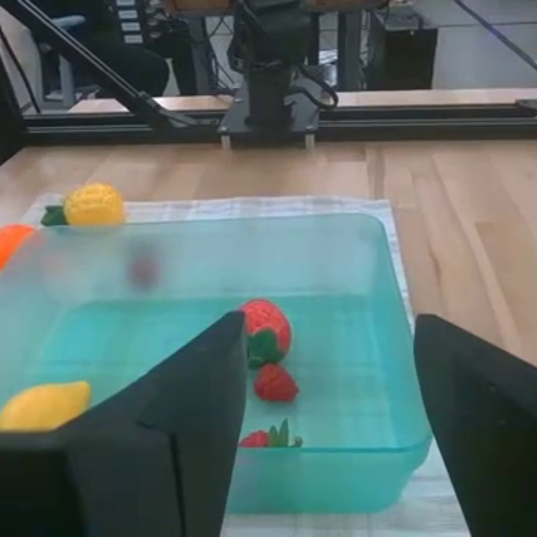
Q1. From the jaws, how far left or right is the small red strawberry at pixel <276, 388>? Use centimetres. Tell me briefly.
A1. Estimate: 1.2 cm to the left.

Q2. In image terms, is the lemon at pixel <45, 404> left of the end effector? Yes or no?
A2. yes

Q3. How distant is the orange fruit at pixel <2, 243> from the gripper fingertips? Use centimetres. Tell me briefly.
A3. Estimated at 38.1 cm.

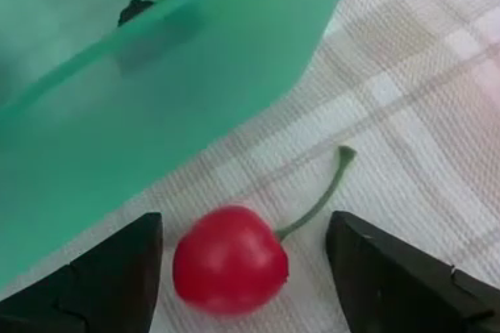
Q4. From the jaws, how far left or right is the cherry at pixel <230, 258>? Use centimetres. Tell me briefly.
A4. Estimate: 0.6 cm to the left.

